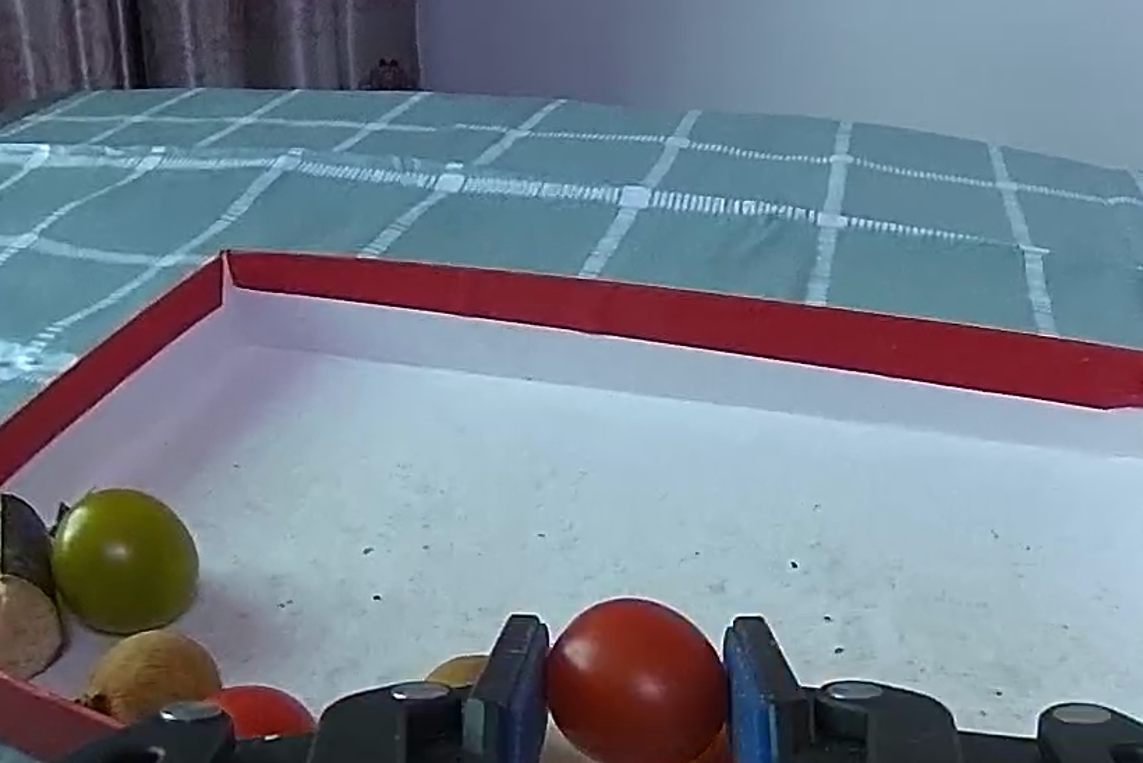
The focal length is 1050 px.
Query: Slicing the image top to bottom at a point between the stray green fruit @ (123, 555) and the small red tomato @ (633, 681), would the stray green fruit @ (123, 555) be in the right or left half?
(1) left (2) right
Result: (1)
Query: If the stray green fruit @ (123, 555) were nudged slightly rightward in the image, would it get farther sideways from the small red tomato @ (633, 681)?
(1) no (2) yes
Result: (1)
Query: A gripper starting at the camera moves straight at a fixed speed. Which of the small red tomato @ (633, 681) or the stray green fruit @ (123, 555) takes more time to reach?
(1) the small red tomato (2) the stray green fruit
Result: (2)
